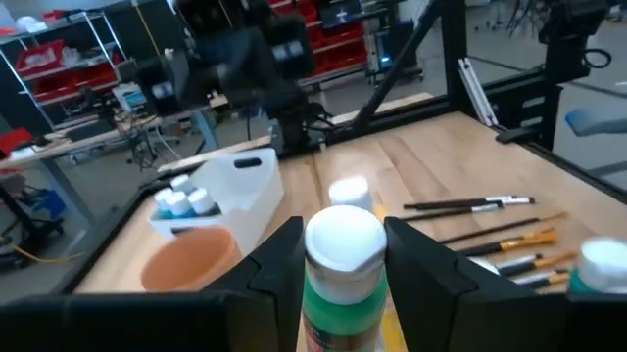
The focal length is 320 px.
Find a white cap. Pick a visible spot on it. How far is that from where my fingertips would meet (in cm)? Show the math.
Where the fingertips would meet: pixel (345, 234), depth ≈ 11.0 cm
White cap: pixel (345, 231), depth ≈ 10.2 cm
Ahead = object depth - fingertip depth = 10.2 - 11.0 = -0.8 cm
Right of the fingertips ≈ -0.1 cm
Down from the fingertips ≈ -0.2 cm
Straight-line distance = √(ahead² + right² + down²) = √((-0.8)² + (-0.1)² + (-0.2)²) = 0.8 cm
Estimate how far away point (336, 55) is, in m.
4.07
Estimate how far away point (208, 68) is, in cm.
32.8
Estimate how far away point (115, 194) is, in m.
3.00
